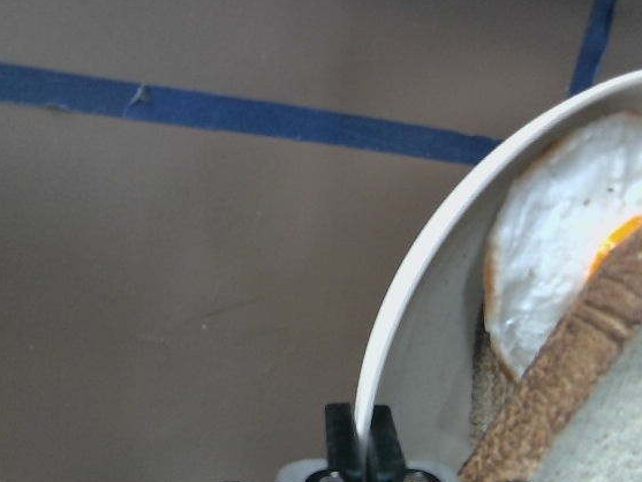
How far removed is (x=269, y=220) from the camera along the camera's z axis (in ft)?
0.61

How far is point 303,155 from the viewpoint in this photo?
183mm

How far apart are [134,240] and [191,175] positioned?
0.03 m

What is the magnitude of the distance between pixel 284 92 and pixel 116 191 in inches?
2.46

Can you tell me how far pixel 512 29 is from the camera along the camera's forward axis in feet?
0.62

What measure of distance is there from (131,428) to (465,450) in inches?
4.72

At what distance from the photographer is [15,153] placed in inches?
6.24

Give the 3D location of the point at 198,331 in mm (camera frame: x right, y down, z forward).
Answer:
(-44, 32, 191)

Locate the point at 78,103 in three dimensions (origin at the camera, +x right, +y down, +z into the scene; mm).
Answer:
(-73, -41, 160)

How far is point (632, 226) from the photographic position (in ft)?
0.52

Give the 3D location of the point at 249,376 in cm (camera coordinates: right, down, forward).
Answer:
(-2.7, 5.1, 20.1)

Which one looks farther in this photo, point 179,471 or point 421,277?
point 179,471

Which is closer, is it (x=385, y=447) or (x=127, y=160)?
(x=385, y=447)

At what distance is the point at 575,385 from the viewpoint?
154mm

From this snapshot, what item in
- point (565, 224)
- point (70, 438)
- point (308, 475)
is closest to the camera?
point (308, 475)

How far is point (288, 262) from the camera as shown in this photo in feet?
0.63

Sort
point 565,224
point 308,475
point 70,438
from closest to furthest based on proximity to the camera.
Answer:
point 308,475, point 565,224, point 70,438

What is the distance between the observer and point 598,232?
0.16 meters

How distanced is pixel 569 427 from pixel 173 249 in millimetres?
143

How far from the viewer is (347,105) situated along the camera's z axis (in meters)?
0.18

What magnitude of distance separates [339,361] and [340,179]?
0.239 ft

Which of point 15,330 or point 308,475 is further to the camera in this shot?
point 15,330

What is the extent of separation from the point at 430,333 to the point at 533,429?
43 millimetres
